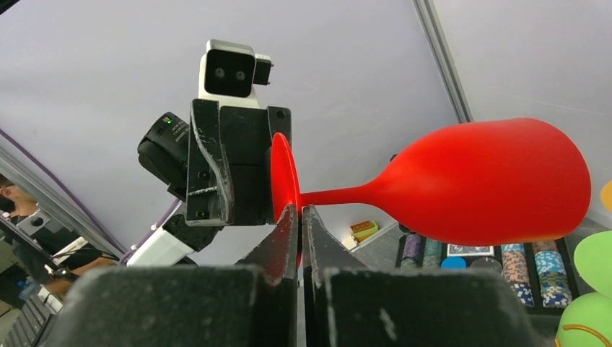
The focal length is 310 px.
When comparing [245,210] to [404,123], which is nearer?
[245,210]

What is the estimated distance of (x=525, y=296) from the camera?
52.8cm

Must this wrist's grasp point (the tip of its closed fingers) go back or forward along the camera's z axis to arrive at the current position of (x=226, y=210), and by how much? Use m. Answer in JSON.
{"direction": "forward", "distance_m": 0.035}

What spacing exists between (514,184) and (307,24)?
0.69 m

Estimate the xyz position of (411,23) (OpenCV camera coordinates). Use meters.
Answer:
(0.264, -0.374, 0.769)

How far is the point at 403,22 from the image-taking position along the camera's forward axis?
2.507 feet

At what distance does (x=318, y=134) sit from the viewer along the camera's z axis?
0.84m

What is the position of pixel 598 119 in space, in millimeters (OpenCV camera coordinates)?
(502, -94, 528)

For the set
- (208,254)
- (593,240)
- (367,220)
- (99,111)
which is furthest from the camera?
(367,220)

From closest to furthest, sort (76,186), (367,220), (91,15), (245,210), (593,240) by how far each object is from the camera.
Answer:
1. (245,210)
2. (593,240)
3. (91,15)
4. (76,186)
5. (367,220)

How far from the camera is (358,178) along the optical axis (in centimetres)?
92.1

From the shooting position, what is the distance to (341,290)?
0.03m

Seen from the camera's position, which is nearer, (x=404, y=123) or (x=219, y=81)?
(x=219, y=81)

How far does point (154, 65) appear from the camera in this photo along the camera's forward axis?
700 millimetres

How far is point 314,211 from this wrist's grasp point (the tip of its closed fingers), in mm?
19

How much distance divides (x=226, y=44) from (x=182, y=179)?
146mm

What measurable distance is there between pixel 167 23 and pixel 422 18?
59.4cm

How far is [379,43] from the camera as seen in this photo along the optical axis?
774 mm

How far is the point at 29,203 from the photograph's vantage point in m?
0.76

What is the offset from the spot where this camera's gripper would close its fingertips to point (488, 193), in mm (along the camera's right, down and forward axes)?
(87, -8, -6)

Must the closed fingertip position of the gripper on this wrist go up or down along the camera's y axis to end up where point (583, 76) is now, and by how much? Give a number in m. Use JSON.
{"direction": "up", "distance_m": 0.177}

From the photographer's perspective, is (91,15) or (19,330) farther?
(19,330)

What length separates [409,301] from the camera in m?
0.03

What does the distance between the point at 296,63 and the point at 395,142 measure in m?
0.36

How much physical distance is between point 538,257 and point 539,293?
0.07 metres

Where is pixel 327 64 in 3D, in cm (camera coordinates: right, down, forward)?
(5.7, -27.2, 77.1)

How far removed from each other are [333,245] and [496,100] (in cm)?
81.2
